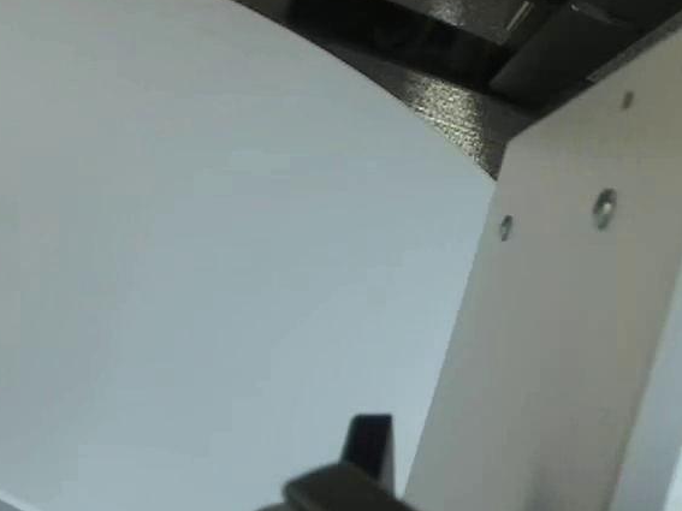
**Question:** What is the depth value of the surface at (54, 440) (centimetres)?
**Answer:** 47

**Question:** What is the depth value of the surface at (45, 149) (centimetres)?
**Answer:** 48

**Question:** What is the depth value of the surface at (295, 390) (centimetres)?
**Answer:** 48

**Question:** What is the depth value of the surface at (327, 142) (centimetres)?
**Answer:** 48

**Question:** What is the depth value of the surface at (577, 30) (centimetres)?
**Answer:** 80

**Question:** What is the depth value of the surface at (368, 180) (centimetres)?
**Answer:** 48

